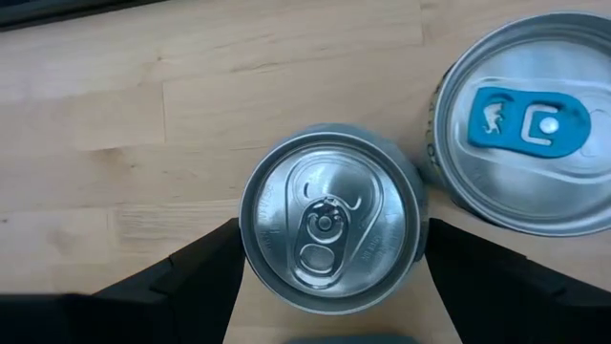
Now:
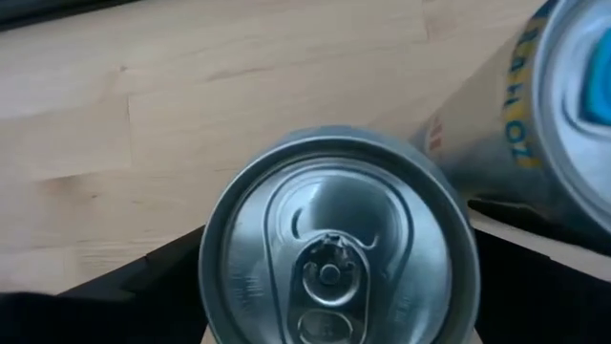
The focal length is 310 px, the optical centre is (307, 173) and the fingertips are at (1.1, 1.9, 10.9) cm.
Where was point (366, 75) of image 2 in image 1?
[366, 73]
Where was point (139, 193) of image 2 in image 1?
[170, 165]
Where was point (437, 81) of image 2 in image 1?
[428, 81]
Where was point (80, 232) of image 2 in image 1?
[120, 196]
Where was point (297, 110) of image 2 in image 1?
[307, 101]
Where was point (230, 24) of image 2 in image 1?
[252, 21]
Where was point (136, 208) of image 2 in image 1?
[167, 178]
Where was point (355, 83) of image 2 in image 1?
[357, 80]
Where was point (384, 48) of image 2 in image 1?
[384, 49]
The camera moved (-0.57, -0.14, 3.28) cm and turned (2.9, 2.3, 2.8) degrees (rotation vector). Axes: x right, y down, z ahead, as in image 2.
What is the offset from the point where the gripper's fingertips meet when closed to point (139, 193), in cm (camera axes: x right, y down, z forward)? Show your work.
In image 1: (170, 165)
Lens distortion: small
Corrected for the turn = (170, 165) rotated by (-2.9, -2.3, -2.8) degrees = (155, 188)
Parallax in x = 155 - 139 = 16 px
Pixels from centre = 155 - 307 = -152 px
Depth = (focal length * move right - pixels from centre * move ahead) / parallax = (310 * (-0.57) - (-152) * 3.28) / 16 = (-176.7 - (-498.56)) / 16 = 321.86 / 16 = 20.1 cm
Right of the camera = (x - centre x) * depth / focal length = (139 - 307) * 20.1 / 310 = -10.9 cm
Down from the camera = (y - centre y) * depth / focal length = (193 - 173) * 20.1 / 310 = 1.3 cm
From the fingertips = (right, down, depth) - fingertips = (-10.9, 1.3, 20.1) - (1.1, 1.9, 10.9) = (-12.0, -0.6, 9.2) cm
Between the fingers? no
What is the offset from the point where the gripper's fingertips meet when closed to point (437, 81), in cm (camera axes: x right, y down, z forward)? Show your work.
In image 1: (428, 81)
Lens distortion: small
Corrected for the turn = (428, 81) rotated by (-2.9, -2.3, -2.8) degrees = (408, 94)
Parallax in x = 408 - 437 = -29 px
Pixels from centre = 408 - 307 = 101 px
Depth = (focal length * move right - pixels from centre * move ahead) / parallax = (310 * (-0.57) - 101 * 3.28) / (-29) = (-176.7 - 331.28) / (-29) = -507.98 / (-29) = 17.5 cm
Right of the camera = (x - centre x) * depth / focal length = (437 - 307) * 17.5 / 310 = 7.3 cm
Down from the camera = (y - centre y) * depth / focal length = (81 - 173) * 17.5 / 310 = -5.2 cm
From the fingertips = (right, down, depth) - fingertips = (7.3, -5.2, 17.5) - (1.1, 1.9, 10.9) = (6.2, -7.1, 6.6) cm
Between the fingers? no
